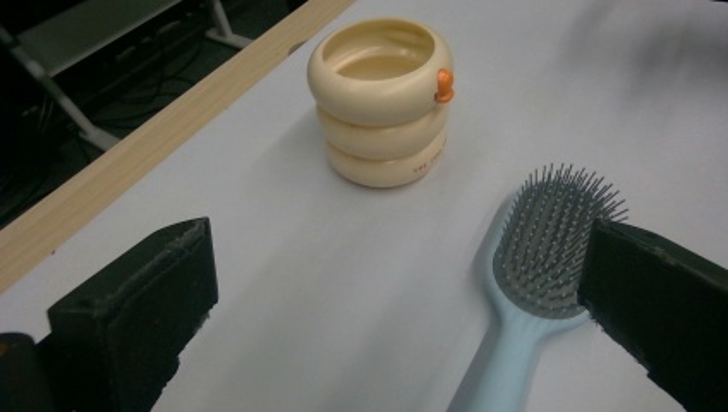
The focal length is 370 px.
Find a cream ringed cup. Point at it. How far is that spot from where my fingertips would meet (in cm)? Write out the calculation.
Where the fingertips would meet: pixel (395, 230), depth ≈ 11.4 cm
Cream ringed cup: pixel (383, 96), depth ≈ 23.6 cm
Ahead = object depth − fingertip depth = 23.6 − 11.4 = 12.2 cm
Right of the fingertips ≈ 0.3 cm
Down from the fingertips ≈ -7.7 cm
Straight-line distance = √(ahead² + right² + down²) = √(12.2² + 0.3² + (-7.7)²) = 14.4 cm
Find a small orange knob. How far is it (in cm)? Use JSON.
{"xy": [445, 83], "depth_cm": 24.2}
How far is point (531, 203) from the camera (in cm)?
25.6
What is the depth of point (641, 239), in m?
0.073
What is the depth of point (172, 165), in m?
0.351
